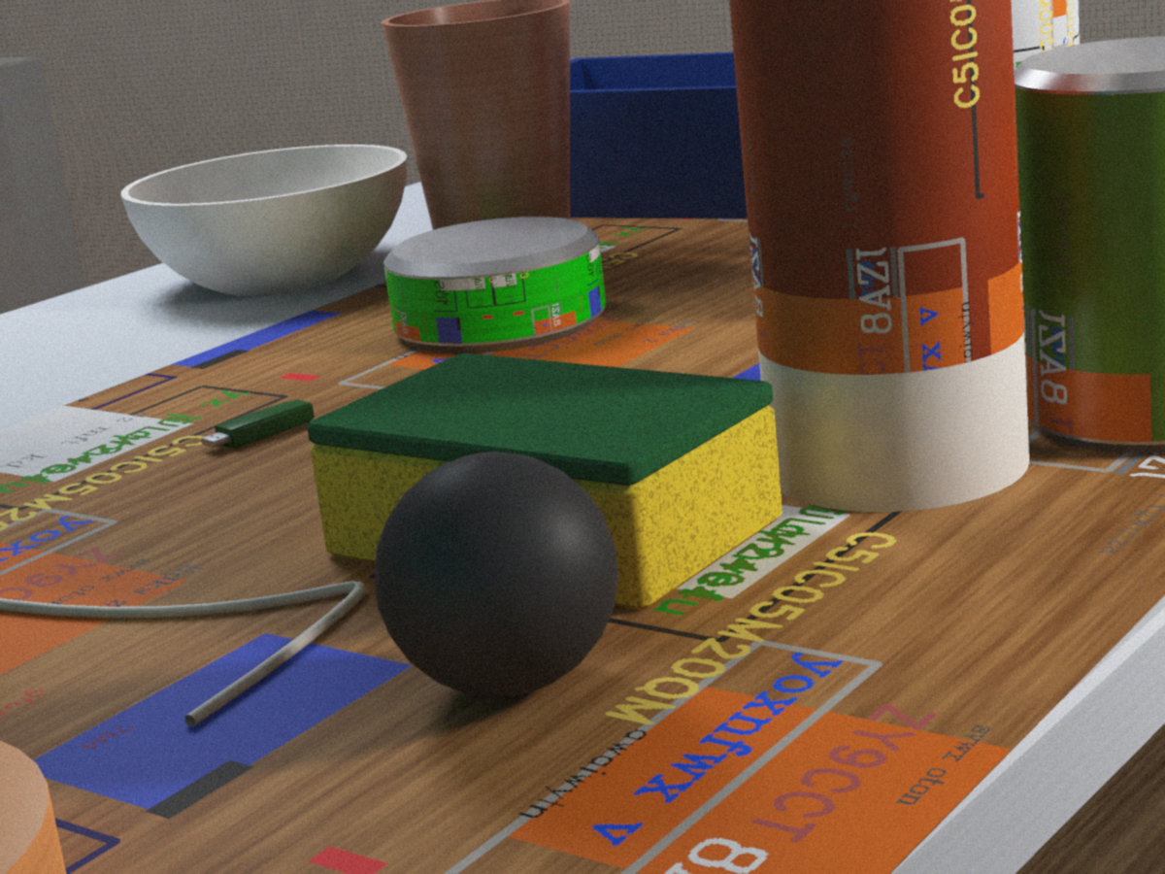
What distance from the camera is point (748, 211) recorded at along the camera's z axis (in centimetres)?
56.5

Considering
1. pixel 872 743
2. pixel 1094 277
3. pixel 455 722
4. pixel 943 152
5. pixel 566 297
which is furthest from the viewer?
pixel 566 297

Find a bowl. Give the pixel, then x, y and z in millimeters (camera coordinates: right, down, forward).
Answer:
(273,226), at (-131, -89, 851)

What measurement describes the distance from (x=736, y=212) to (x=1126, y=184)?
394 mm

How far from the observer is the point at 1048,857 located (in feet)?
7.015

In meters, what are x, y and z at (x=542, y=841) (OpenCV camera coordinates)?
(-0.008, 0.081, 0.404)

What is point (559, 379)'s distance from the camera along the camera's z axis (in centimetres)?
57.4

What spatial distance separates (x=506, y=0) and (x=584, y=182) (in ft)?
0.355

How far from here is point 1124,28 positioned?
318.8 cm

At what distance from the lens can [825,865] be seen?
15.11 inches

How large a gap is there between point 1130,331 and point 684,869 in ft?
0.823

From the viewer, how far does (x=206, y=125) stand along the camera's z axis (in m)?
3.816

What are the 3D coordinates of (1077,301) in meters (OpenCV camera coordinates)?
(0.141, -0.039, 0.572)

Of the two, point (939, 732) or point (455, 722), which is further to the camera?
point (455, 722)

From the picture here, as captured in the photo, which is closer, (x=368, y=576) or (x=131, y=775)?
(x=131, y=775)

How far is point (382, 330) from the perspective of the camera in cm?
81.1

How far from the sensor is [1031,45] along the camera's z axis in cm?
69.0

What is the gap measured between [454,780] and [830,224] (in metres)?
0.191
